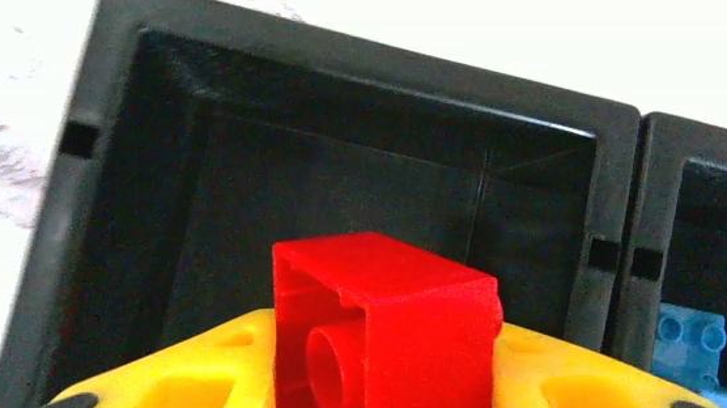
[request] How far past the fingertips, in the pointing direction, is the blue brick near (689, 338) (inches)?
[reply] 2.3
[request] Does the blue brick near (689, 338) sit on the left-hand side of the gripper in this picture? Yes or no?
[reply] No.
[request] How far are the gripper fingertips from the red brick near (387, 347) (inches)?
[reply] 1.1
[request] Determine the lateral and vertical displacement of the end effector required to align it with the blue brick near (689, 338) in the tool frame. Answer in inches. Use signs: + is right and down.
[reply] [4.1, 2.2]
